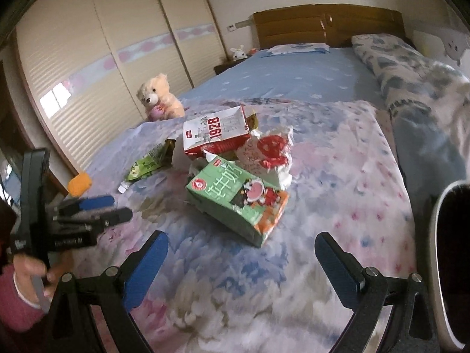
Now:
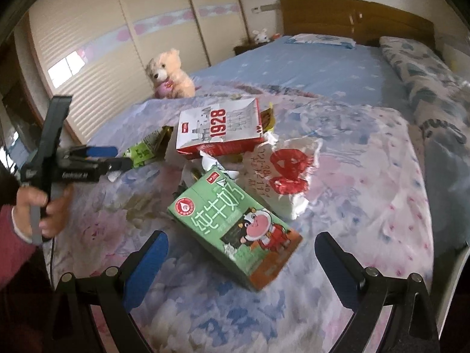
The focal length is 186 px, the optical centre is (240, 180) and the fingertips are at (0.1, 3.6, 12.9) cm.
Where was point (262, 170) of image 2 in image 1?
[252, 157]
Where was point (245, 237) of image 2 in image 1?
[247, 200]
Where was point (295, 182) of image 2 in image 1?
[277, 159]
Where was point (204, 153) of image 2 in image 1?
[207, 151]
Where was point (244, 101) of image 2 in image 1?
[232, 109]
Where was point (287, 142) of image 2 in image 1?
[268, 133]
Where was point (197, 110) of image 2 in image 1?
[196, 120]
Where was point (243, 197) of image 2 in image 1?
[241, 172]
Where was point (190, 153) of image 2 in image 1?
[195, 153]
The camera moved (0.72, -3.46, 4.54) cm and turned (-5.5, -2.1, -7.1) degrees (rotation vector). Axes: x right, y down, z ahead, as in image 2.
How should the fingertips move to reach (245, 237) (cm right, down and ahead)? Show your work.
Match in image 1: (247, 200)
Lens distortion: small
Corrected for the turn = (247, 200) rotated by (5.5, 2.1, 7.1) degrees = (252, 183)
Shift in y = 183 - 237 = -54 px
Pixels from centre = 183 - 180 = 3 px
Depth = (focal length * move down - pixels from centre * move ahead) / shift = (186 * (-3.46) - 3 * 4.54) / (-54) = (-643.56 - 13.62) / (-54) = -657.18 / (-54) = 12.2 cm
Right of the camera ≈ 0.4 cm
Down from the camera ≈ 3.9 cm
From the fingertips = (right, down, depth) - fingertips = (0.4, 3.9, 12.2) - (0.1, 3.6, 12.9) = (0.3, 0.3, -0.7) cm
Would closing now pinch that exact spot? yes
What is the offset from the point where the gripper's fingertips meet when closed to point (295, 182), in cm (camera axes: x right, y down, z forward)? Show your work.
Match in image 1: (277, 159)
Lens distortion: small
Corrected for the turn = (277, 159) rotated by (5.5, 2.1, 7.1) degrees = (288, 146)
Shift in y = 146 - 182 = -36 px
Pixels from centre = 146 - 180 = -34 px
Depth = (focal length * move down - pixels from centre * move ahead) / shift = (186 * (-3.46) - (-34) * 4.54) / (-36) = (-643.56 - (-154.36)) / (-36) = -489.2 / (-36) = 13.6 cm
Right of the camera ≈ 4.2 cm
Down from the camera ≈ 0.2 cm
From the fingertips = (right, down, depth) - fingertips = (4.2, 0.2, 13.6) - (0.1, 3.6, 12.9) = (4.1, -3.4, 0.7) cm
Would closing now pinch that exact spot? no
